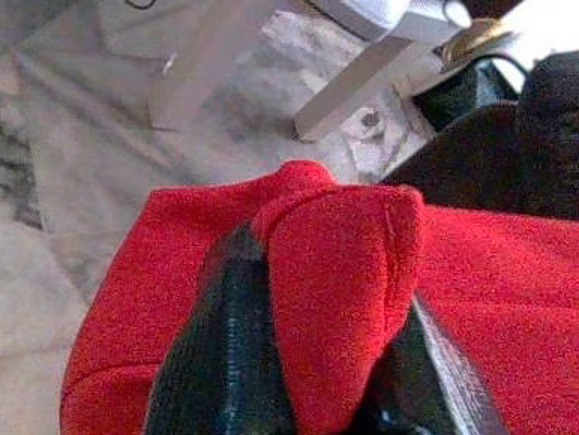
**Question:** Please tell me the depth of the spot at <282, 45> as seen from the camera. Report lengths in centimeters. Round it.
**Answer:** 115 centimeters

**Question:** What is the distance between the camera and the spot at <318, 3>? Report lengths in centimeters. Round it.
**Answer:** 66 centimeters

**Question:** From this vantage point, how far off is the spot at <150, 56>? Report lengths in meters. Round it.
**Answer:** 0.96 meters

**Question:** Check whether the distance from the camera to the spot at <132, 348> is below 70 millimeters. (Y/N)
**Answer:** N

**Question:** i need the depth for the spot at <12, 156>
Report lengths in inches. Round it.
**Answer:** 31 inches

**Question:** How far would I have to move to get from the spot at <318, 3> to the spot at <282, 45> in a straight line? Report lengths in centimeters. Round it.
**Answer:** 50 centimeters

